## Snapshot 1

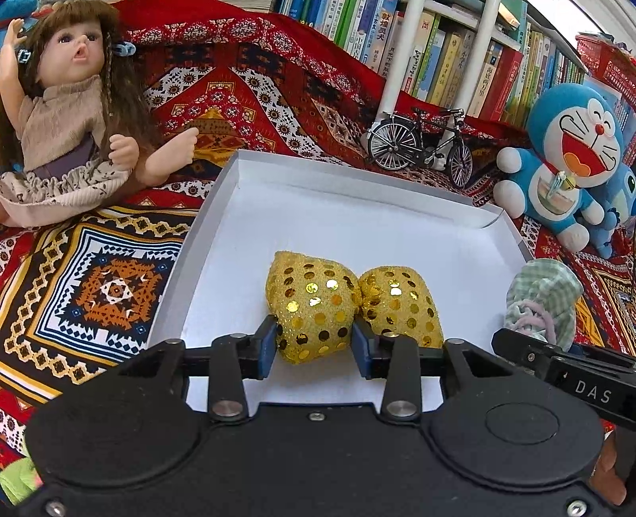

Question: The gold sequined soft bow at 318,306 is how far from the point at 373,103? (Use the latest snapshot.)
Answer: 321 millimeters

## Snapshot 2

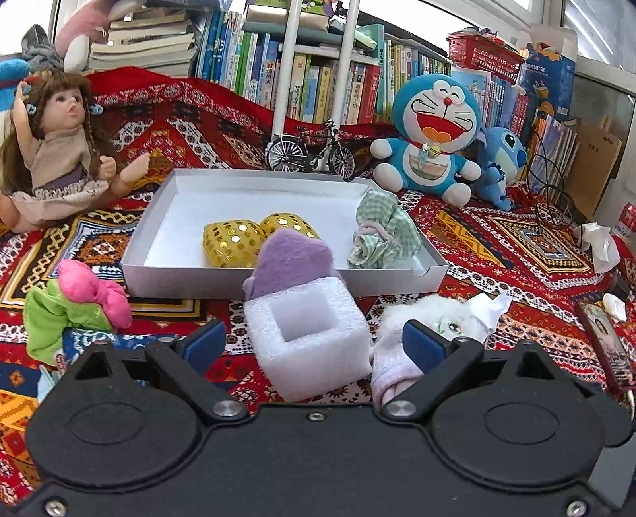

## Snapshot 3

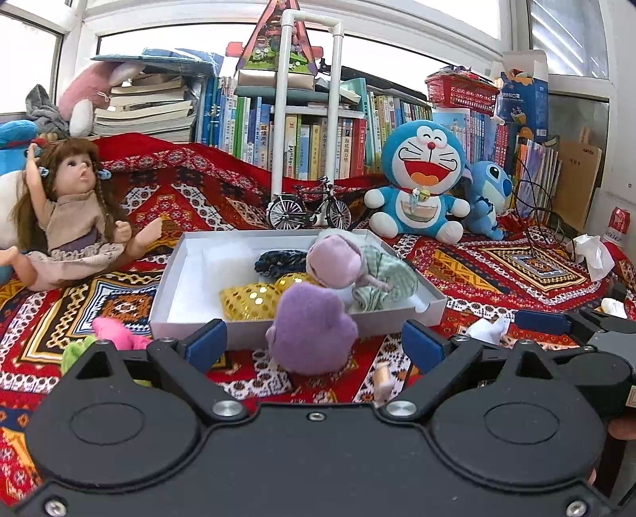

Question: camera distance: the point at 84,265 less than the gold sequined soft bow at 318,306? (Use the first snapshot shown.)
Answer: nope

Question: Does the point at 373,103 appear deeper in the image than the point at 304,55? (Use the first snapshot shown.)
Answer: yep

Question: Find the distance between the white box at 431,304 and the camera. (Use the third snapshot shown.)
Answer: 291 millimeters

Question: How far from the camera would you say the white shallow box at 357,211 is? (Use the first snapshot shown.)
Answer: 276 millimeters

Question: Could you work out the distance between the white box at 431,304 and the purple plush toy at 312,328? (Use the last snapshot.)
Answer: 141 millimeters

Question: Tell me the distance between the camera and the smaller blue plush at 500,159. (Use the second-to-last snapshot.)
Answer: 542 millimeters

